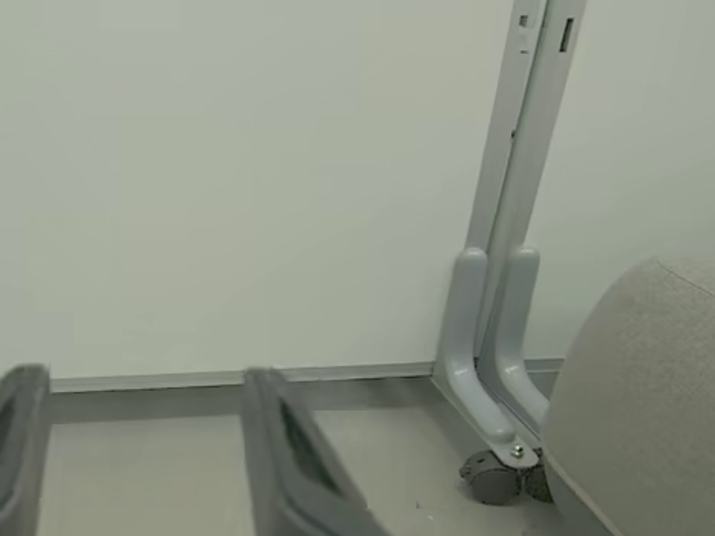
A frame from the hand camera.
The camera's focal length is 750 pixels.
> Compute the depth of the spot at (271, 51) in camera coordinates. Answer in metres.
~0.826 metres
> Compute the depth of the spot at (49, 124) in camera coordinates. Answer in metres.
~0.765 metres
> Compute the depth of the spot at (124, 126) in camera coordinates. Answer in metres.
~0.795 metres
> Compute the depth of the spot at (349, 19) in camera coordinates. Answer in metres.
~0.844 metres
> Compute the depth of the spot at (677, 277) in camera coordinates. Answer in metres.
~0.736 metres
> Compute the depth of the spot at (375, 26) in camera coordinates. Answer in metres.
~0.858 metres
